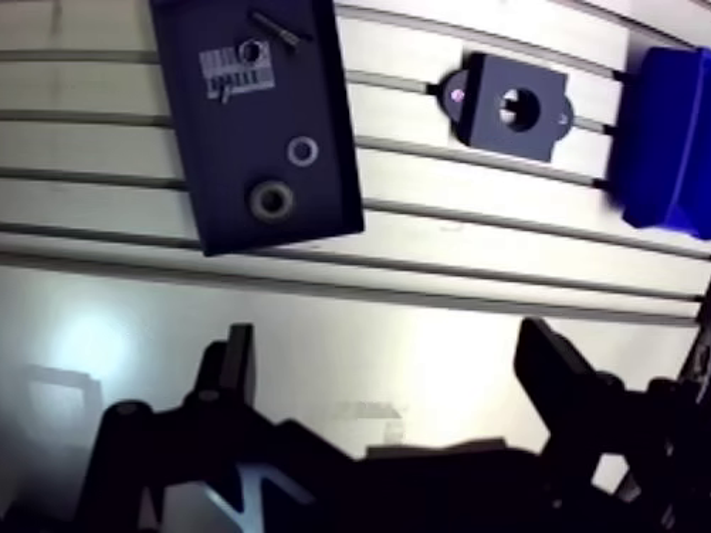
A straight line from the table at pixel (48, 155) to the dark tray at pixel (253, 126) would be 6.7 in long.
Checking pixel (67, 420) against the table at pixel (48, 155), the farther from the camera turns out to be pixel (67, 420).
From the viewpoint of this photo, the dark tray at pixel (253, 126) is 15.6 in away.
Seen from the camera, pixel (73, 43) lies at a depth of 13.8 in.
